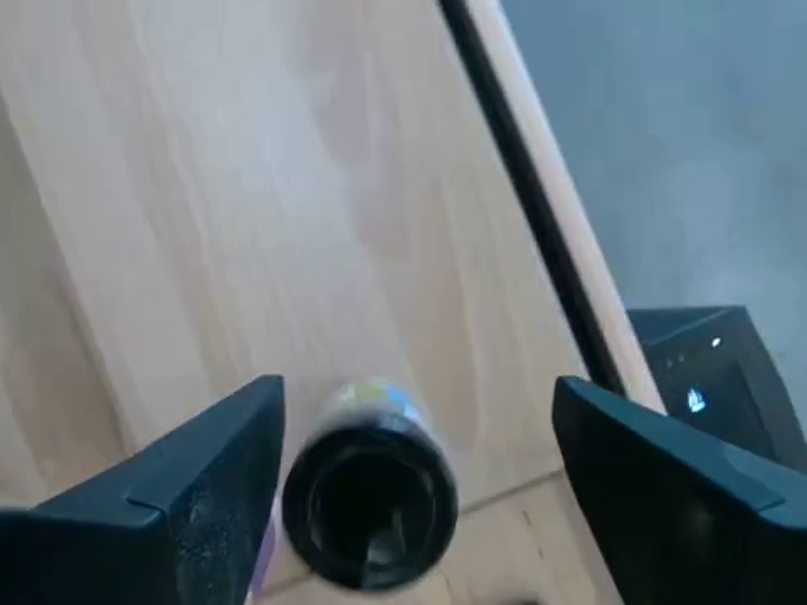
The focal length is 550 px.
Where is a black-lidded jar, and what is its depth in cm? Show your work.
Position in the image: (370, 494)
Opposite edges: (303, 447), (449, 537)
Size in the image = sqrt((449 - 303)**2 + (537 - 447)**2) = 172 px
Real size ~ 4.3 cm
Distance = focal length * real size / size in the image = 550 * 4.3 / 172 = 13.8 cm
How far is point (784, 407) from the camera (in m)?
0.583
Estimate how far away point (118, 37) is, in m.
0.243
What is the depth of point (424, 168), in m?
0.245
